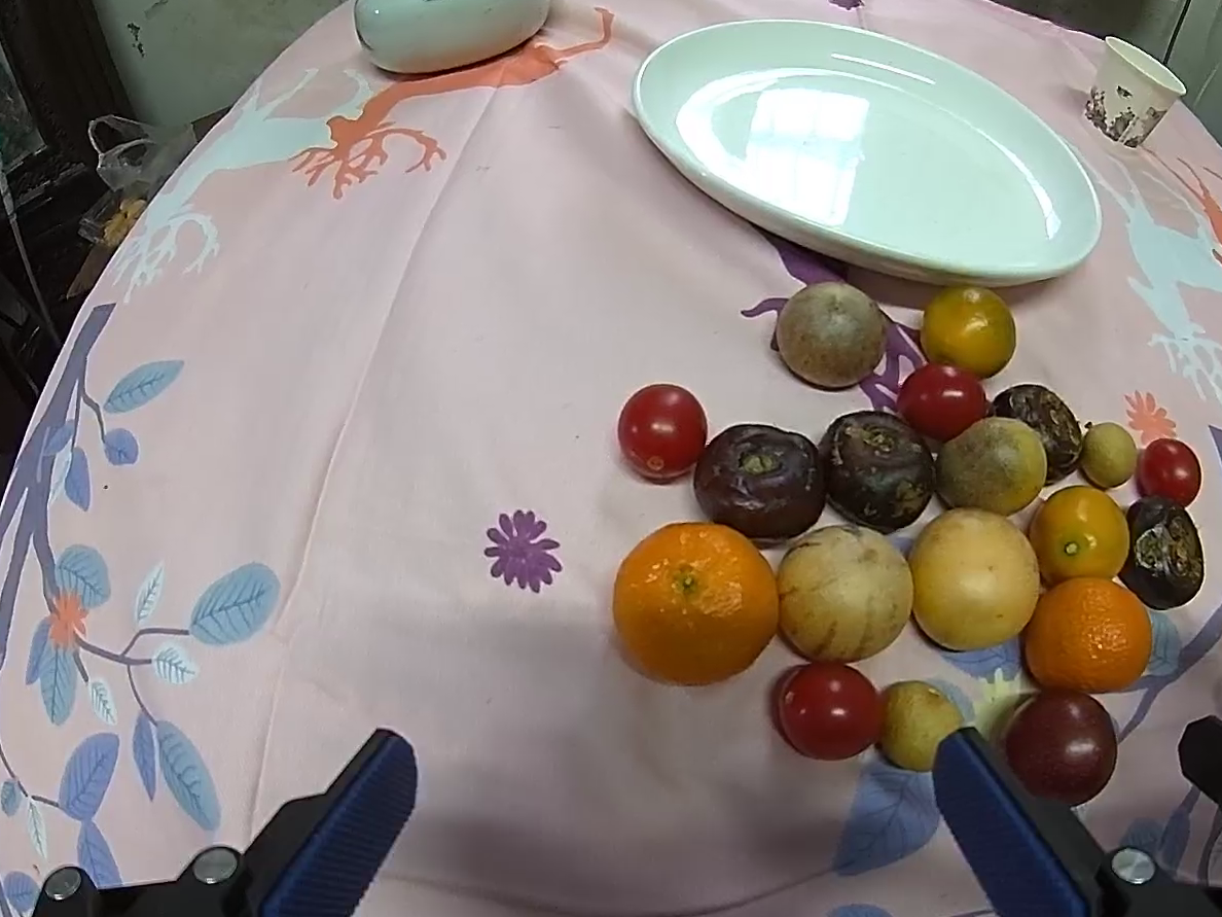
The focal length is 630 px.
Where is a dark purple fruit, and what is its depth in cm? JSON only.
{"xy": [756, 475], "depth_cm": 19.3}
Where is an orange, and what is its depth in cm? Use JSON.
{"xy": [693, 601], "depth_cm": 16.2}
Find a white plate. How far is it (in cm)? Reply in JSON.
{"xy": [859, 146], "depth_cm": 28.3}
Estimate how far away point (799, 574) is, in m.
0.177
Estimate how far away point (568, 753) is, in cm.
17.9
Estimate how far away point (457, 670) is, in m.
0.185
